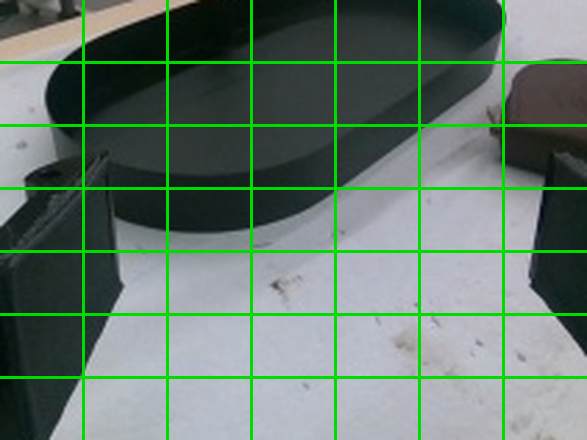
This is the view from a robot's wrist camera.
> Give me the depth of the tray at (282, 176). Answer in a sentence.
The distance between the lens and the tray at (282, 176) is 244 millimetres.
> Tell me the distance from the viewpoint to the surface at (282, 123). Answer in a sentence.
The distance between the camera and the surface at (282, 123) comes out to 317 millimetres.
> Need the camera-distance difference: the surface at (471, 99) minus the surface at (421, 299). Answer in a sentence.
The depth of the surface at (471, 99) exceeds that of the surface at (421, 299) by 116 millimetres.
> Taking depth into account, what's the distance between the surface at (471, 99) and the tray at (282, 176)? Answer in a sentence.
The surface at (471, 99) and the tray at (282, 176) are 156 millimetres apart.
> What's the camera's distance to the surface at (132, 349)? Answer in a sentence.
From the lens, the surface at (132, 349) is about 207 millimetres away.
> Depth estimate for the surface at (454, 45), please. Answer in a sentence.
The distance between the lens and the surface at (454, 45) is 396 millimetres.
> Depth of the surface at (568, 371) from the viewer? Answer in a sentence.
The surface at (568, 371) appears at a camera distance of 208 millimetres.
